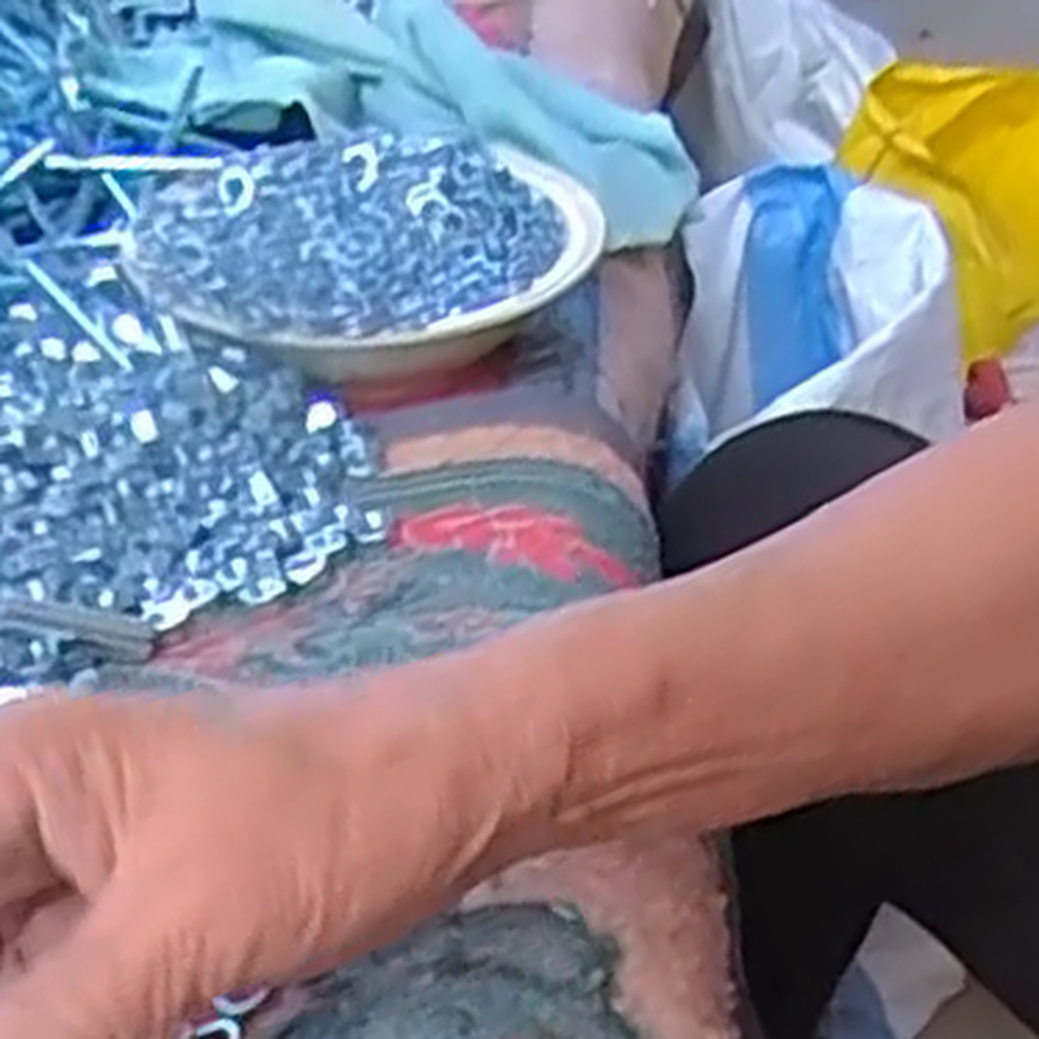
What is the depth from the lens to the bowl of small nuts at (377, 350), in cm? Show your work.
Edges: (171, 316), (605, 221)
Real span across the line of sight ≈ 16.8 cm
Span in the image = √((605 − 171)² + (316 − 221)²) = 444 px
Focal length ≈ 1650 px
Depth = focal length × real span ÷ span in the image = 1650 × 16.8 ÷ 444 = 62.4 cm
